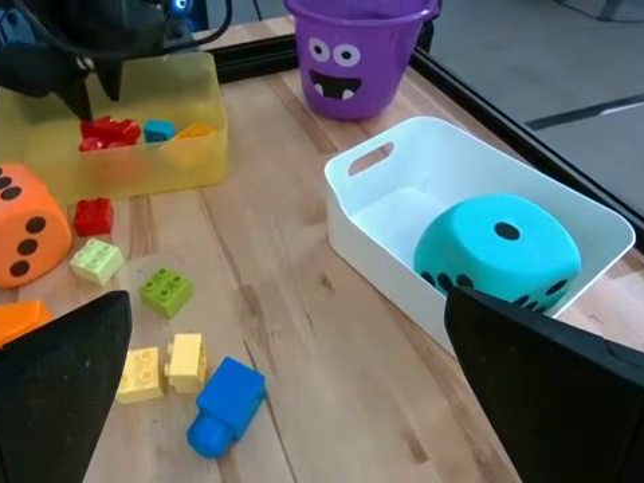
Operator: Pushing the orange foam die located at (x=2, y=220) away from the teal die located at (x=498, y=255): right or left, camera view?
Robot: Left
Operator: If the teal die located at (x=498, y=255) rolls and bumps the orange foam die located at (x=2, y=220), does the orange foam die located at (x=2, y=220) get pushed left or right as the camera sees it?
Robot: Left
